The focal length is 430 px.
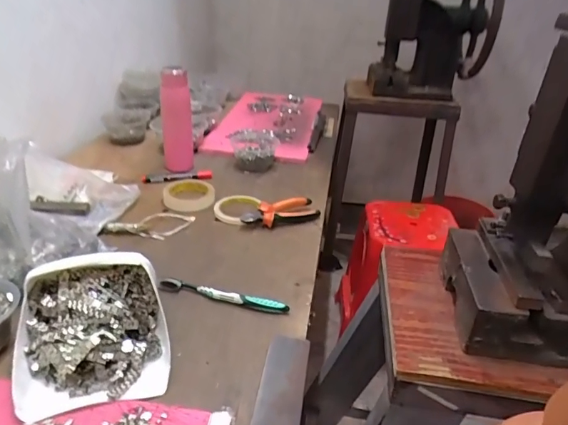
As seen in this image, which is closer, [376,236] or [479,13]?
[376,236]

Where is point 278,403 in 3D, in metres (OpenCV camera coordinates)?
(-0.006, 0.202, 0.459)

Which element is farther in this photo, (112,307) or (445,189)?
(445,189)

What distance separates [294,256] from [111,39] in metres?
0.918

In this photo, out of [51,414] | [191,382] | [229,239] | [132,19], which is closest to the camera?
[51,414]

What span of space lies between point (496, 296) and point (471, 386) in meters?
0.120

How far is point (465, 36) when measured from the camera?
1.567 meters

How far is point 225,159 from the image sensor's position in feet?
3.386

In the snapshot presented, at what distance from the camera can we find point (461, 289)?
617 mm

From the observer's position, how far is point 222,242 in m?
0.715

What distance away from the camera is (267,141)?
109.2 cm

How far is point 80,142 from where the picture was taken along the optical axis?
1.002 m

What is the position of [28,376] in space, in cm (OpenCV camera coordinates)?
(-26.5, 17.0, 44.9)

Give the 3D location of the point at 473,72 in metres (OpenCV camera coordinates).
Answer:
(0.689, -0.510, 1.576)

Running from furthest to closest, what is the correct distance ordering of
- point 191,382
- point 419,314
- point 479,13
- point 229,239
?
point 479,13
point 229,239
point 419,314
point 191,382

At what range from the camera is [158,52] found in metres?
1.241

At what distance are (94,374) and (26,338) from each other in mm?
90

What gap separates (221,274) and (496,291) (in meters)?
0.385

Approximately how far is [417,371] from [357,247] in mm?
946

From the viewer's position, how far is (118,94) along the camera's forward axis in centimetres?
124.9

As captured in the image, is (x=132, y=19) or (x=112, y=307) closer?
(x=112, y=307)

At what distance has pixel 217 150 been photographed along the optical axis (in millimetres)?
1057

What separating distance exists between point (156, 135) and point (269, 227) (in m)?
0.466
